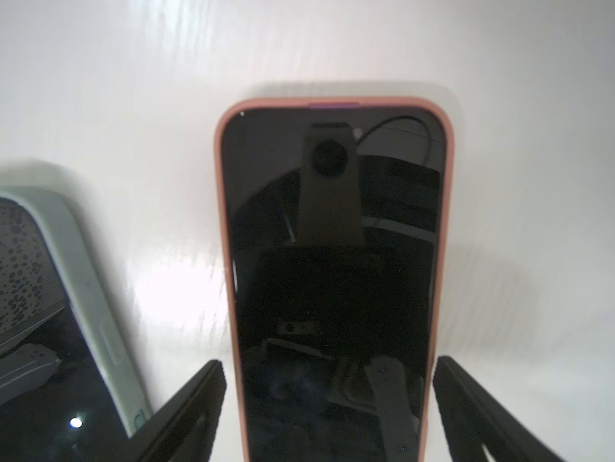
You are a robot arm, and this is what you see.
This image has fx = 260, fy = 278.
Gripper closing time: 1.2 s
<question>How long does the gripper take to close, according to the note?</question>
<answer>1.2 s</answer>
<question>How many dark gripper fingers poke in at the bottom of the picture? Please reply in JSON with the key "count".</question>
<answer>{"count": 2}</answer>
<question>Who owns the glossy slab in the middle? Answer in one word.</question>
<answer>Unknown</answer>
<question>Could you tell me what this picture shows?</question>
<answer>A glossy black, phone-like slab with a pinkish rim lies on a white surface between two dark gripper fingers, with part of another dark object with a pale green-grey edge at the left.</answer>
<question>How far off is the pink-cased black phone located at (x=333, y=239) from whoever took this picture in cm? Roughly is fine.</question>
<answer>9</answer>
